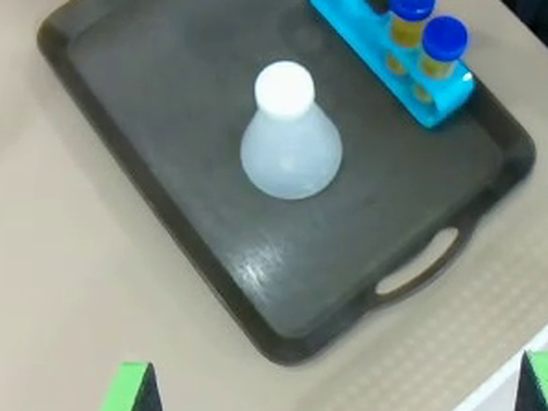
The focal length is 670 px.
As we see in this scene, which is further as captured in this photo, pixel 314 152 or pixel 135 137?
pixel 135 137

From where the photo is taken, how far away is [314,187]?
54.6cm

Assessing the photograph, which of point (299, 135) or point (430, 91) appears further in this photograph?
point (430, 91)

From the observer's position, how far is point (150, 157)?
576mm

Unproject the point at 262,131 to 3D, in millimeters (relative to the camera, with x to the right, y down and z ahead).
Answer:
(-8, -54, 490)

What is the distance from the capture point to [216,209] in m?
0.561

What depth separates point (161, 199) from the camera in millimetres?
557

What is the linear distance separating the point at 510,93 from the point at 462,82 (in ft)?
0.277

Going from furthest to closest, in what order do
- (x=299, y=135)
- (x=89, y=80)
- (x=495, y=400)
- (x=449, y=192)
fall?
(x=89, y=80), (x=449, y=192), (x=495, y=400), (x=299, y=135)

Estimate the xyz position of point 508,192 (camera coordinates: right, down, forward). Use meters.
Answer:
(0.191, -0.010, 0.526)

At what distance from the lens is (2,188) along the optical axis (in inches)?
22.99

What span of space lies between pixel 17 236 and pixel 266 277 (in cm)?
22.7

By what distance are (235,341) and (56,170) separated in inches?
8.75

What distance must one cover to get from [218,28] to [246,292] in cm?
24.3

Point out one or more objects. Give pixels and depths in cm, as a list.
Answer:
- tray (179, 80): 59.3 cm

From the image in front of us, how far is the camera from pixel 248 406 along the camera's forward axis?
524mm

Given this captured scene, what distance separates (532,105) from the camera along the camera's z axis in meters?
0.571

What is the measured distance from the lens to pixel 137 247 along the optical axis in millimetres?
562
